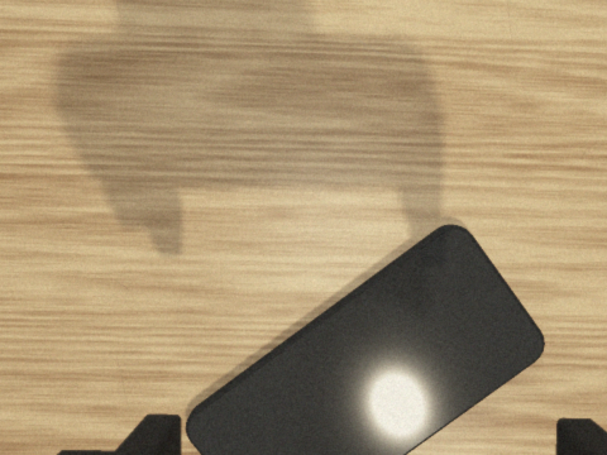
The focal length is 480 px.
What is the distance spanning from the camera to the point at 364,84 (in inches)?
8.30

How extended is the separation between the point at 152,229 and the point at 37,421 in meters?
0.107

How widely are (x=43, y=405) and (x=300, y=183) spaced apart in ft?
0.520

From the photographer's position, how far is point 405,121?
0.212m

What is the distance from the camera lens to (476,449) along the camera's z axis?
8.93 inches

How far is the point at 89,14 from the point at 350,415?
0.696ft

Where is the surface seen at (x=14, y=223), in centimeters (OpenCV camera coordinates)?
(-12.9, -0.2, 22.1)

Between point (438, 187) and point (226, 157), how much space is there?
0.097m

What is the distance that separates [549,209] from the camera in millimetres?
214

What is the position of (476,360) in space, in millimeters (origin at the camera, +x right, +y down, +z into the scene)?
(79, 61, 214)

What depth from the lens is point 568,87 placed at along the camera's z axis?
0.684 feet

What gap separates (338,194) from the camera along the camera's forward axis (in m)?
0.216

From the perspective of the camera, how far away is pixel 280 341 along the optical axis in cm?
22.4

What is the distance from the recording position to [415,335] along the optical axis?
0.213 metres

